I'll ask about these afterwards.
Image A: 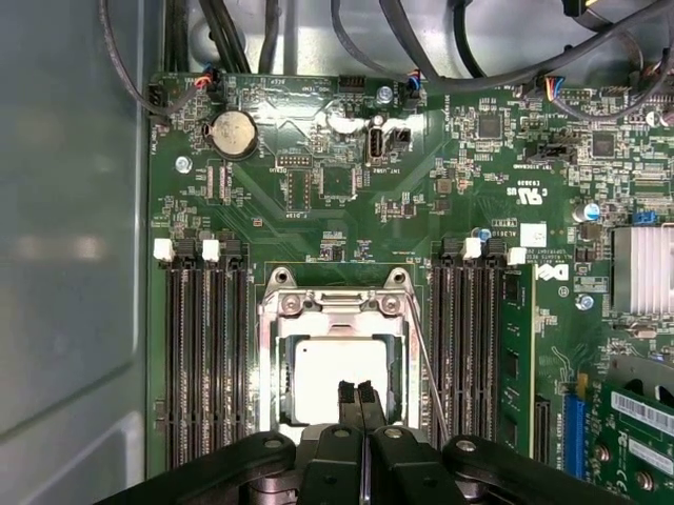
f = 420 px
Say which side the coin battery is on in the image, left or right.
left
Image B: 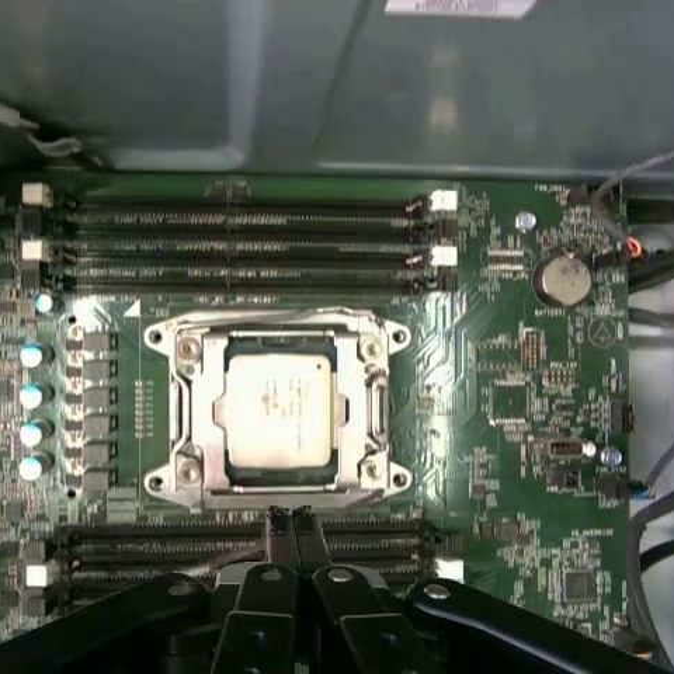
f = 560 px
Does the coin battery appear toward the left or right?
right
